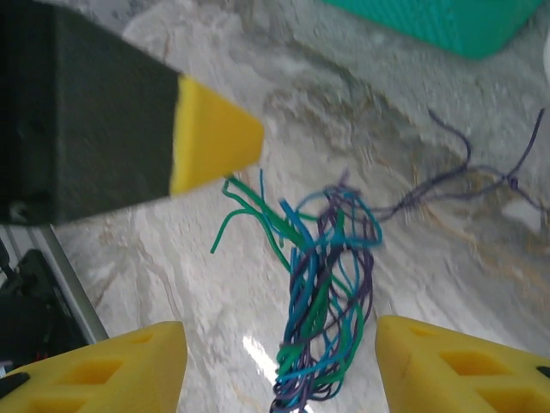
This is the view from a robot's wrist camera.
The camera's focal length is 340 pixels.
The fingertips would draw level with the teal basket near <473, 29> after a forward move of 16 centimeters.
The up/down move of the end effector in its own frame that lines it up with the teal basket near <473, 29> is 8 centimeters up.
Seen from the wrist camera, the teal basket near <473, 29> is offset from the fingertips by 12 centimeters right.
